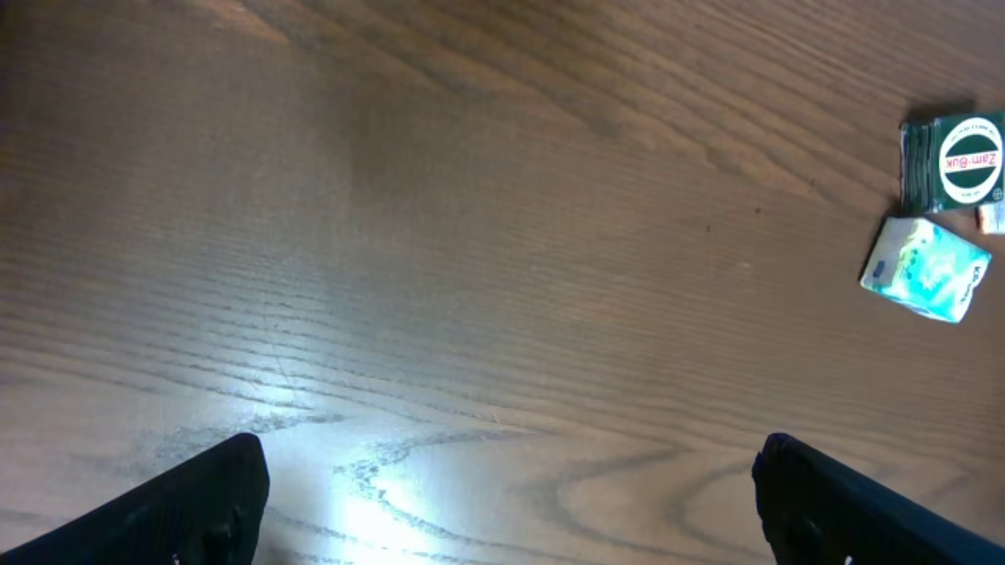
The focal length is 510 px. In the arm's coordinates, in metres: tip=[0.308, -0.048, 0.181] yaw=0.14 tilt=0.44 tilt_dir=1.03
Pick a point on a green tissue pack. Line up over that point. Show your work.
Green tissue pack: at (927, 267)
Spot straight below the gripper: (403, 305)
Error right in the picture ≈ 0.352 m
Error up in the picture ≈ 0.018 m
Picture right, in the arm's axes = (cos(yaw), sin(yaw)) = (cos(0.14), sin(0.14)) = (0.990, 0.140)
Picture up, in the arm's axes = (-sin(yaw), cos(yaw)) = (-0.140, 0.990)
Move = error right × picture right + error up × picture up = 0.352 × (0.990, 0.140) + 0.018 × (-0.140, 0.990) = (0.346, 0.067) m
Target = tip + move = (0.308, -0.048) + (0.346, 0.067) = (0.654, 0.019) m
Length of the move = √(0.346² + 0.067²) = 0.352 m
Lined up before moving (within 0.02 m)? 0.352 ≥ 0.02, so no
